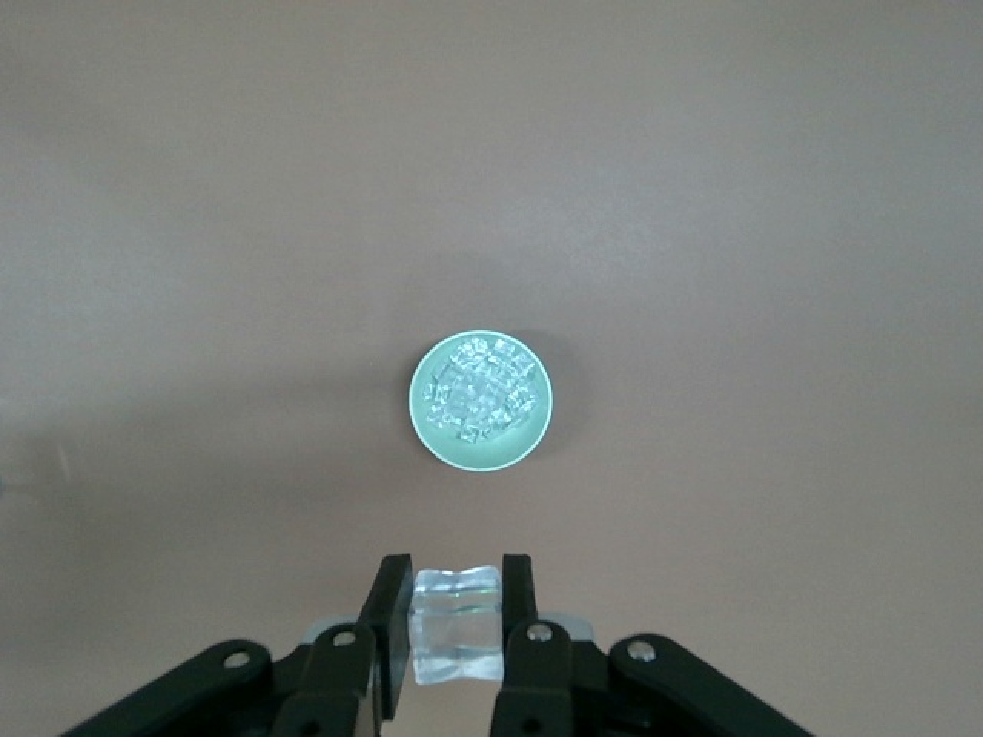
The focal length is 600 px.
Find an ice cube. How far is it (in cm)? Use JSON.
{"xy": [455, 622], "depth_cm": 13.9}
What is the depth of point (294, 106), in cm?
57.0
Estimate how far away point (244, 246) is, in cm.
58.9
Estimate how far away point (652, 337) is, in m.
0.598
